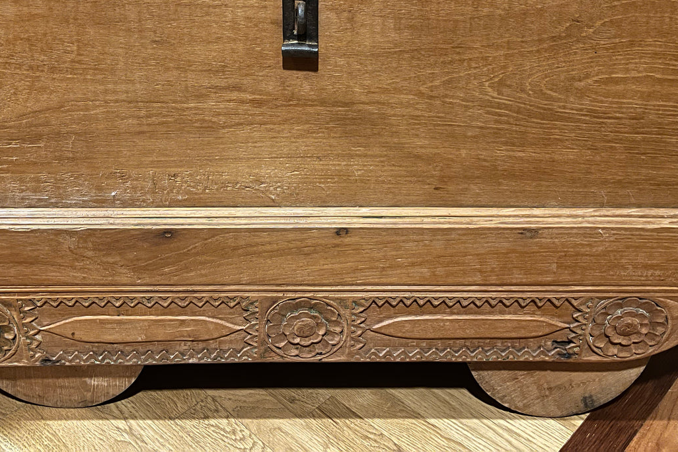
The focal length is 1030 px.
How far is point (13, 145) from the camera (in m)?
0.910
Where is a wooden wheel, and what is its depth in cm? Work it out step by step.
Position in the image: (556, 385)
Edges: (482, 387), (638, 376)
Size in pixels = √((638 - 482)² + (387 - 376)²) = 156 px
Actual size ≈ 15.8 cm
Depth = focal length × actual size / size in pixels = 1030 × 15.8 / 156 = 104.3 cm
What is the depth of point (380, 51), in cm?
88.3
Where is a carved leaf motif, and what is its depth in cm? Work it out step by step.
Position in the image: (143, 329)
Edges: (41, 329), (244, 327)
Size in pixels = √((244 - 41)² + (329 - 327)²) = 203 px
Actual size ≈ 19.2 cm
Depth = focal length × actual size / size in pixels = 1030 × 19.2 / 203 = 97.4 cm
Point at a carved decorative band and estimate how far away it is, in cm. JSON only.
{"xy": [305, 329], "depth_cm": 97.8}
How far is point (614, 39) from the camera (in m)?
0.879
